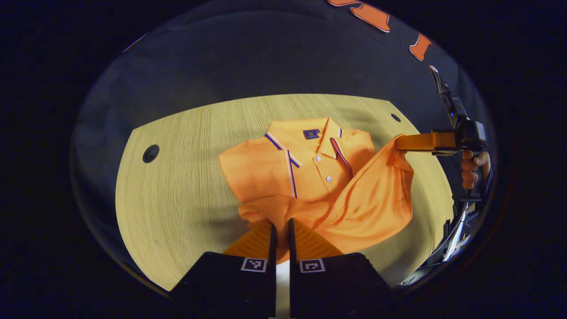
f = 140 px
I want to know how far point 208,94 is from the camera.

30.9 centimeters

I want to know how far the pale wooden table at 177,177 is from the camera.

23.4 centimeters

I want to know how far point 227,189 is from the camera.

23.5 centimeters

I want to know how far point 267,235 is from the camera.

11.0 centimeters

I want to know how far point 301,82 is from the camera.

37.4 centimeters

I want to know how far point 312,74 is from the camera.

34.3 centimeters

